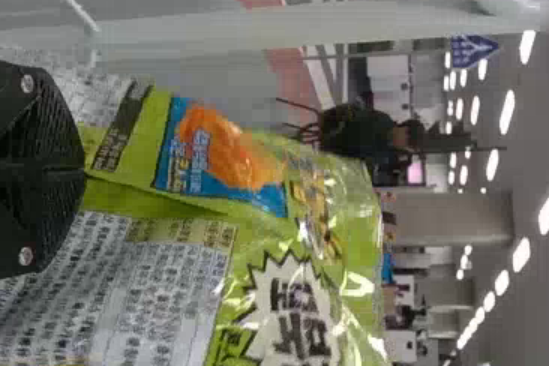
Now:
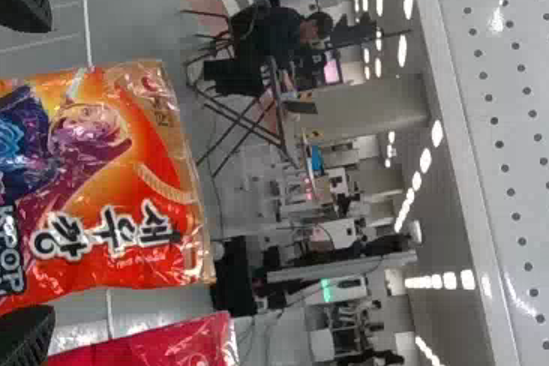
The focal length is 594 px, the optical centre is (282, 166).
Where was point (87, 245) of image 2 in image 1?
out of view
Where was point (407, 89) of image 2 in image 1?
[494, 207]
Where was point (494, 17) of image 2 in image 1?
out of view
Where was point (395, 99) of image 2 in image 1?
[478, 215]
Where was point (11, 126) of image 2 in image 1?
out of view
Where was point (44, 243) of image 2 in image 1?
out of view
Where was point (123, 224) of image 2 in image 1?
out of view
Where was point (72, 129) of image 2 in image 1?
out of view
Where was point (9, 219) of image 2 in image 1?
out of view
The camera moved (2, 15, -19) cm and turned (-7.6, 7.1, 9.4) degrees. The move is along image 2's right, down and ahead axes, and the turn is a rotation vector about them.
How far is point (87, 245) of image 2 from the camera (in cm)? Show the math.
In image 1: out of view, so can't triangulate
Depth ≈ 35.1 cm
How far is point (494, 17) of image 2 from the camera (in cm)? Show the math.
In image 1: out of view, so can't triangulate
Depth ≈ 40.2 cm
